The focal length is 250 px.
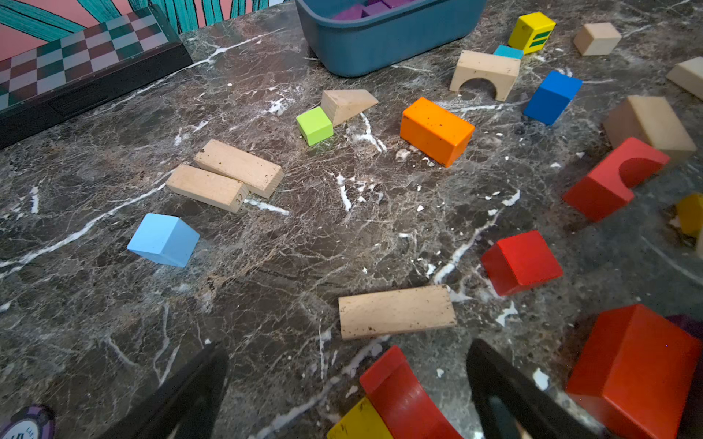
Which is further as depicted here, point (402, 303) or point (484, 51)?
point (484, 51)

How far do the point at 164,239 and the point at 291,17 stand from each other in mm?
380

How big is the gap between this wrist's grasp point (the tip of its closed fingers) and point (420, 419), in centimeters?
8.3

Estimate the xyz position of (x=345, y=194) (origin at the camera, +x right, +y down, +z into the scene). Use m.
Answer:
(0.000, -0.016, 0.228)

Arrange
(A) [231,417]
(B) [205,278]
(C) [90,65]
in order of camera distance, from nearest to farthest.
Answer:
(A) [231,417]
(B) [205,278]
(C) [90,65]

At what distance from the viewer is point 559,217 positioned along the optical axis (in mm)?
201

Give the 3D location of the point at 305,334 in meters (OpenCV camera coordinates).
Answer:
(-0.028, 0.081, 0.175)

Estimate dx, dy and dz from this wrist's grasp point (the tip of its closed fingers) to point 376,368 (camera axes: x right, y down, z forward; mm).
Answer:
(17, 31, 42)

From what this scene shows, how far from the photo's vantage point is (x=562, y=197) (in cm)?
20.8

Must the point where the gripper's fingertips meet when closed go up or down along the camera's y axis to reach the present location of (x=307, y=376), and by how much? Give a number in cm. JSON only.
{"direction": "down", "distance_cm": 5.1}

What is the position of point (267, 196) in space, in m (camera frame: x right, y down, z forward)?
(-0.072, -0.014, 0.229)

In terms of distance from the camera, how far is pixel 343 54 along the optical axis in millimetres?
278

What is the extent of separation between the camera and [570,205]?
0.206 metres

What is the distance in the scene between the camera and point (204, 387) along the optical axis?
3.19 inches

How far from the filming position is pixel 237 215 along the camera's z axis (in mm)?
226

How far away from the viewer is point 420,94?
0.286 meters

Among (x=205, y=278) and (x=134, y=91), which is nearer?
(x=205, y=278)

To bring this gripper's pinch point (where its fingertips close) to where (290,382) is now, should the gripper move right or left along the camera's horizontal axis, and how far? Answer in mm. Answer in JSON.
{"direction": "left", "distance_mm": 36}

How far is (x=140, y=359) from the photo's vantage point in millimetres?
175

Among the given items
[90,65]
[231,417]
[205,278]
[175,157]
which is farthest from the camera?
[90,65]

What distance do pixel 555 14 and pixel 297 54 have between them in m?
0.363

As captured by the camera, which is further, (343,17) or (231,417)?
(343,17)

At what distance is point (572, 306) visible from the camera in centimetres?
17.0

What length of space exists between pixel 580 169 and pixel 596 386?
0.170 m

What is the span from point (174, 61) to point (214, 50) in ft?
0.193

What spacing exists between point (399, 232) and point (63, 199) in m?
0.338

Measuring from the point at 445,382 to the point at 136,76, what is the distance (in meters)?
0.463
